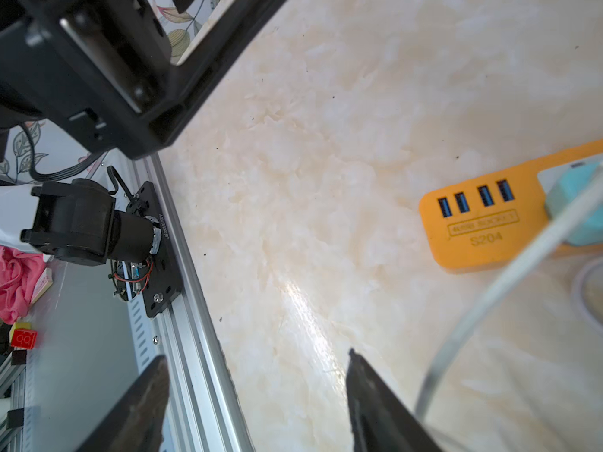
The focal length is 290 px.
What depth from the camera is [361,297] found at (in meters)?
0.246

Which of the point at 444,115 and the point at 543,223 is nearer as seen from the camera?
the point at 543,223

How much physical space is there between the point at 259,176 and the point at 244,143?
2.08 inches

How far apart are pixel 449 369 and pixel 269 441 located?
158mm

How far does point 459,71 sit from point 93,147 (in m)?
0.265

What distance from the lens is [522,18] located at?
231 millimetres

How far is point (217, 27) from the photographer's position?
78 millimetres

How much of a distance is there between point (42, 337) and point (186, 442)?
1.593 ft

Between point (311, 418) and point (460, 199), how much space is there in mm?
190

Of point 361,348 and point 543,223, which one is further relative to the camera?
point 361,348

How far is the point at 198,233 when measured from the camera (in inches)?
14.16

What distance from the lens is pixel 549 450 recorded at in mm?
184

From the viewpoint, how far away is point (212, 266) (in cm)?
33.5

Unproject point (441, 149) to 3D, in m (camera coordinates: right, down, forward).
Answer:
(0.105, -0.056, 0.240)

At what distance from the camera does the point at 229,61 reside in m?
0.082

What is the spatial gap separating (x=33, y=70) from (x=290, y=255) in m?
0.237

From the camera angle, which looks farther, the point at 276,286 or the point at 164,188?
the point at 164,188

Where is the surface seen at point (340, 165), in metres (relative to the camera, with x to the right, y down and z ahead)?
(0.034, -0.054, 0.279)

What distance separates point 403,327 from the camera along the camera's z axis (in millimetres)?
228

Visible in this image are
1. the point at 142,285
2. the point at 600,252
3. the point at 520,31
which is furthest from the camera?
the point at 142,285

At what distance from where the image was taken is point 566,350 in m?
0.189

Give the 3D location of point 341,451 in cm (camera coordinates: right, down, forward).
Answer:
(2.7, 15.5, 23.0)

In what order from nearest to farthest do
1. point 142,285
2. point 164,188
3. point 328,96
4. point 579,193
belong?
1. point 579,193
2. point 328,96
3. point 142,285
4. point 164,188
